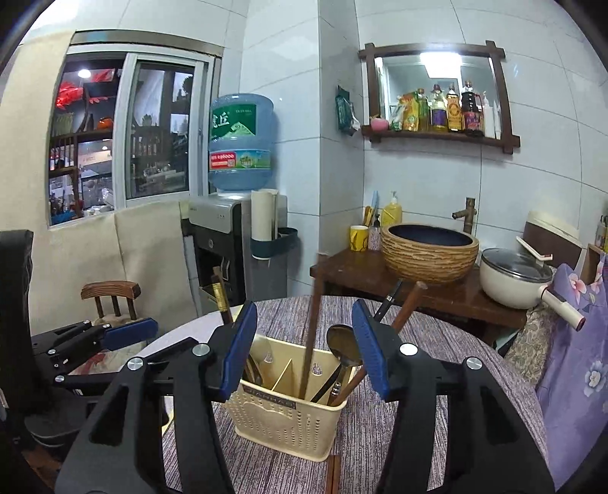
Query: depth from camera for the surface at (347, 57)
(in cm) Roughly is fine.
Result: 84 cm
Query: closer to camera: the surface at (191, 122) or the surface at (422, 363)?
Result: The surface at (422, 363)
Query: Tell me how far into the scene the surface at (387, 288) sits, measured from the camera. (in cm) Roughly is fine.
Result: 69 cm
